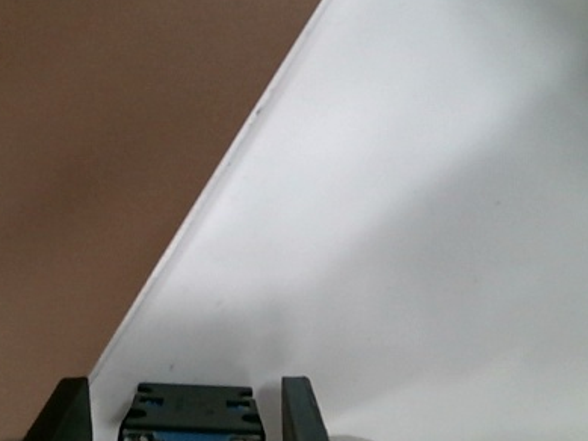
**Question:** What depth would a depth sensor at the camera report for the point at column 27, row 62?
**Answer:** Depth: 13.5 inches.

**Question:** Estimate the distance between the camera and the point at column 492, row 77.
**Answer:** Depth: 6.8 inches.

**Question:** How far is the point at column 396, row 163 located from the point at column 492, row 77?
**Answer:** 1.4 inches

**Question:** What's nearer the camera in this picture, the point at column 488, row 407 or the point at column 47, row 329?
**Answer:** The nearer one is the point at column 488, row 407.

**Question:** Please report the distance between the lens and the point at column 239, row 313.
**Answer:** Depth: 6.7 inches.

